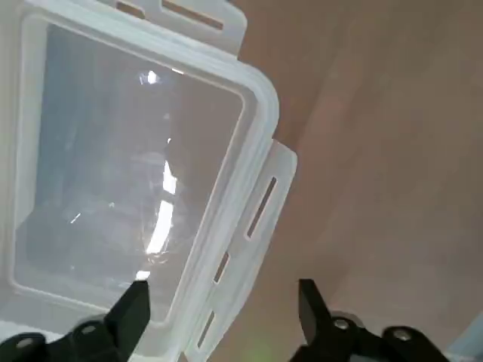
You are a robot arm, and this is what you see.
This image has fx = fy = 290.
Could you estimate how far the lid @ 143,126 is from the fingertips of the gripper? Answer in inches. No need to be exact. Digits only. 7
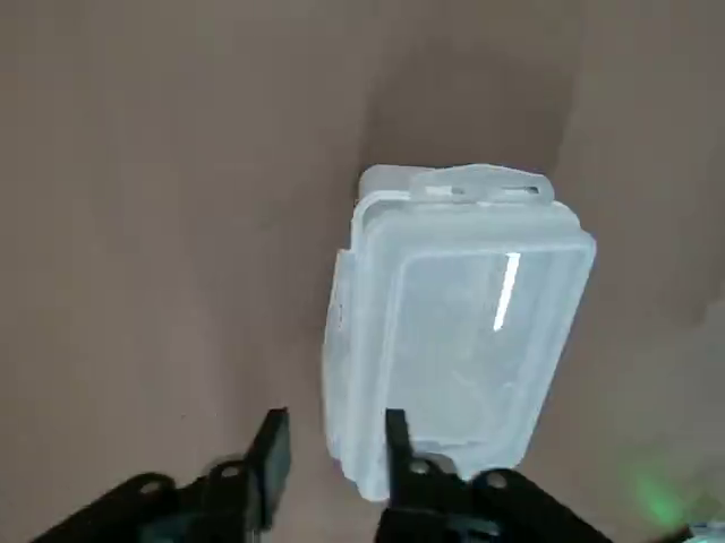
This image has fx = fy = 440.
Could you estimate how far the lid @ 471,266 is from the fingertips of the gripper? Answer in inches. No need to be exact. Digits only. 10
